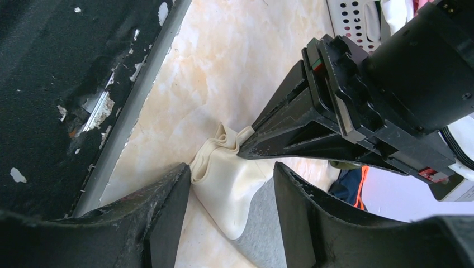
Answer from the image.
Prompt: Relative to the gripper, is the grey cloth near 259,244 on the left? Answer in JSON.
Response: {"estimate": false}

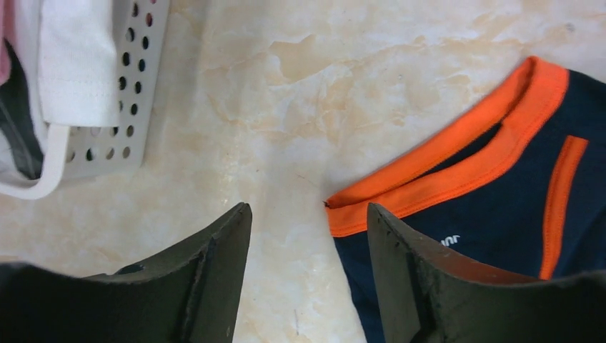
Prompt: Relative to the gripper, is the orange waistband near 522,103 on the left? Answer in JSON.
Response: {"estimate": false}

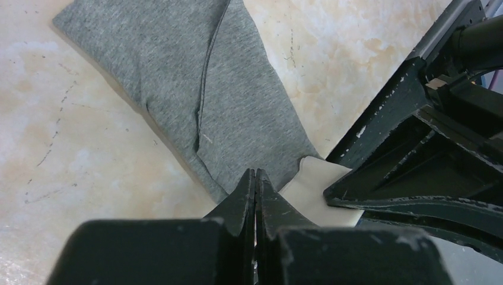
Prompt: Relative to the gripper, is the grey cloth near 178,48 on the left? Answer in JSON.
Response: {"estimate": true}

